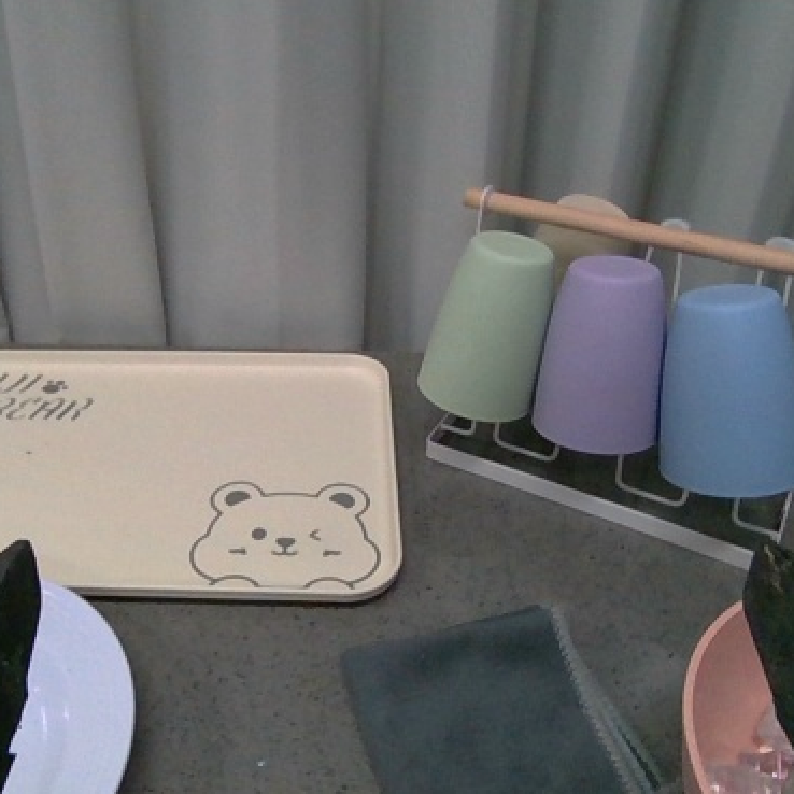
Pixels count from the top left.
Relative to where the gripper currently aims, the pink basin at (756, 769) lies 18 centimeters right and 26 centimeters down.
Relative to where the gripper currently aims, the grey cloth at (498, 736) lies 8 centimeters right and 29 centimeters down.
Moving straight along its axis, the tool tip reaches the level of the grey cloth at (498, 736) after 19 centimeters.
